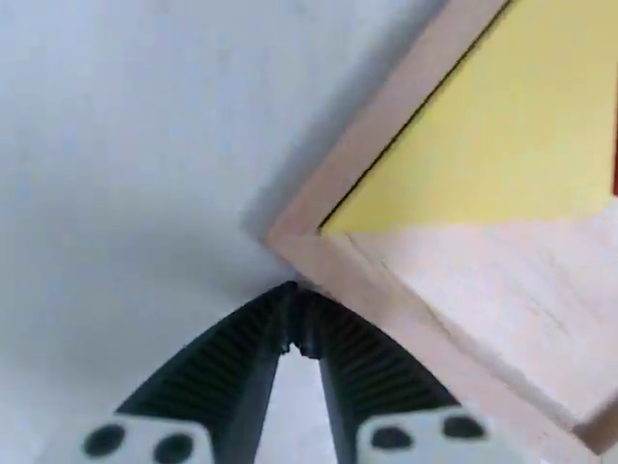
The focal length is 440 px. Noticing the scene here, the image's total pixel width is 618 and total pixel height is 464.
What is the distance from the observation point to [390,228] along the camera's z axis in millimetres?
126

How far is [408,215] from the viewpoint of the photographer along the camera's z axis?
4.93 inches

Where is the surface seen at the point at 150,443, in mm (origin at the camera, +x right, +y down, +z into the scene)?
(-26, 37, 74)

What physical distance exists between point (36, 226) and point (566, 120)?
150 mm

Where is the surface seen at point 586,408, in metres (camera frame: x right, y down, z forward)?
(0.091, 0.059, 0.141)

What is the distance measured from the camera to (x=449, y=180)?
0.403ft

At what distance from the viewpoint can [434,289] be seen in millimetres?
131

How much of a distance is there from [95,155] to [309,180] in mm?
58

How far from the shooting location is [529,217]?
12.6cm

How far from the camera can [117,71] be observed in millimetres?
115

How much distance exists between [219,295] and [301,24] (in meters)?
0.078

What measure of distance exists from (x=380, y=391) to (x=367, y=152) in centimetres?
6.3

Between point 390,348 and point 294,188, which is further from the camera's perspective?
point 294,188

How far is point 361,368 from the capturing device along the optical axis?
3.77 inches

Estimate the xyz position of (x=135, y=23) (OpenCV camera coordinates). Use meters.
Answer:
(-0.043, -0.052, 0.113)

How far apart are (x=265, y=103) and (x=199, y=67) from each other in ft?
0.063

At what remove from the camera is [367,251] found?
128mm

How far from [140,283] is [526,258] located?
0.370 feet

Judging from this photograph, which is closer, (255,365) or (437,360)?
(255,365)

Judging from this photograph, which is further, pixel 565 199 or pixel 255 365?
pixel 565 199

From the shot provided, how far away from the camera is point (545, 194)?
124 millimetres
